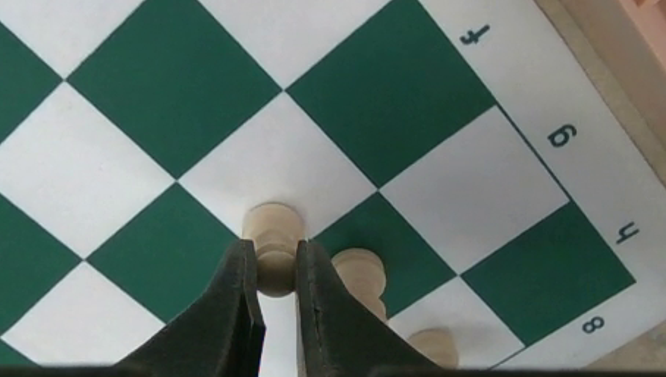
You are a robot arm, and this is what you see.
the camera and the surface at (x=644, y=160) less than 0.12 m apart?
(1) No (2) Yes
(1)
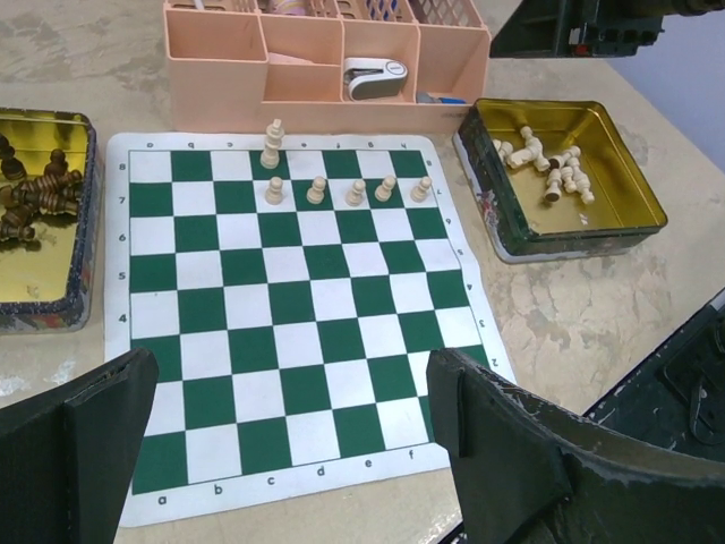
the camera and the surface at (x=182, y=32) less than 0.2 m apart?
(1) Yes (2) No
(2)
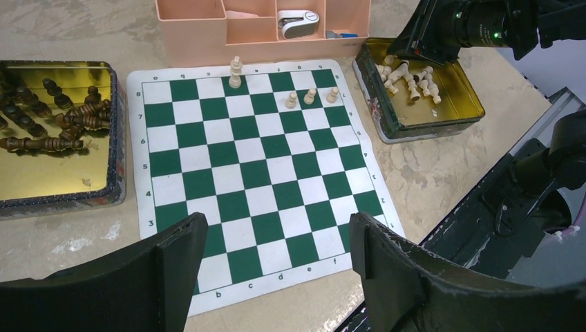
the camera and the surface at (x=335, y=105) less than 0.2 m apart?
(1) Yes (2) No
(2)
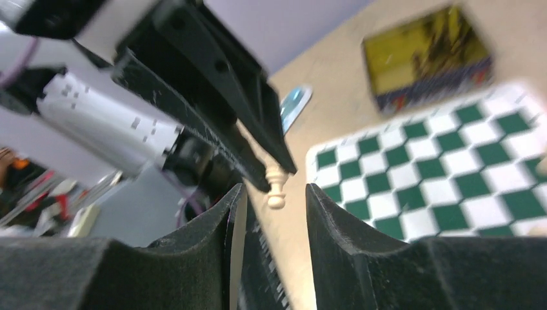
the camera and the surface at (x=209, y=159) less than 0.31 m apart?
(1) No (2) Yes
(1)
